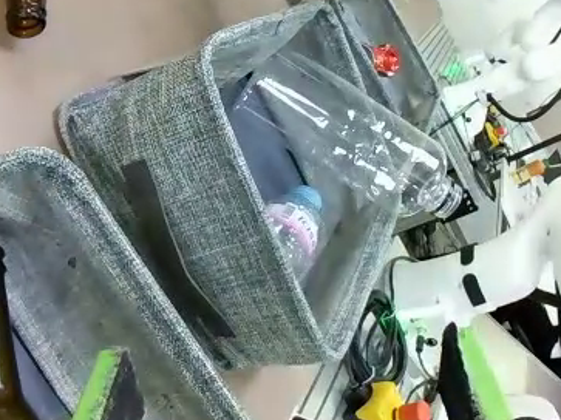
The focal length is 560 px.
real distance the surface at x=280, y=136 to the surface at x=212, y=241 (inches) ... 8.8
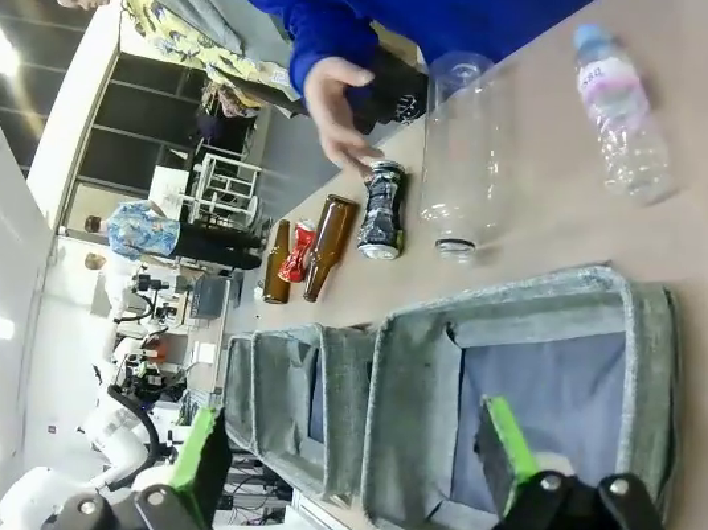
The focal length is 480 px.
real distance the surface at x=485, y=159 to the surface at x=11, y=97 (inches) ... 191.8
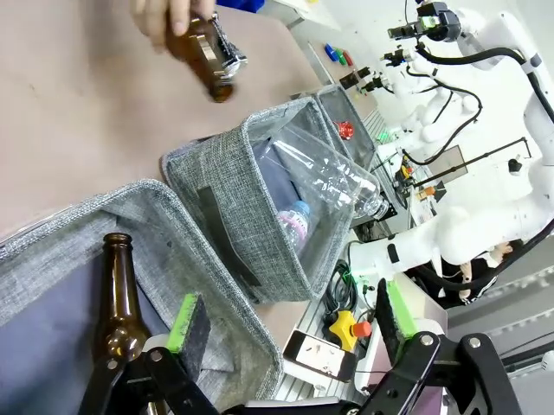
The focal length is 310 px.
real distance the surface at x=179, y=245 to the surface at x=525, y=95 (inches) ... 126.5
